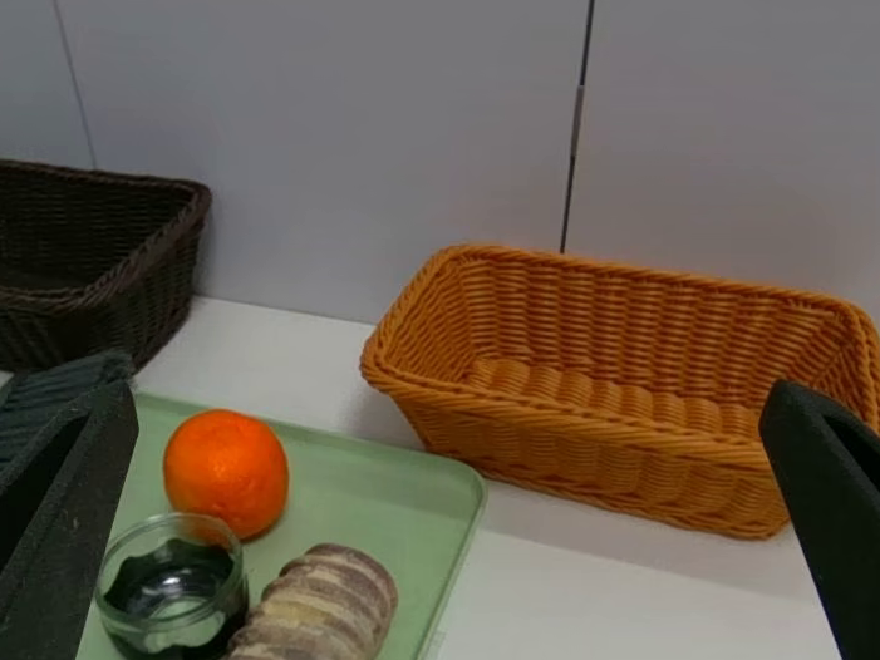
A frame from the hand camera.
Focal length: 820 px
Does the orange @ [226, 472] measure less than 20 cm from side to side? yep
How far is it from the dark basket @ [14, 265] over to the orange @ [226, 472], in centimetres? 43.9 cm
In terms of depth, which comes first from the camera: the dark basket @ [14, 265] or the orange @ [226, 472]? the orange
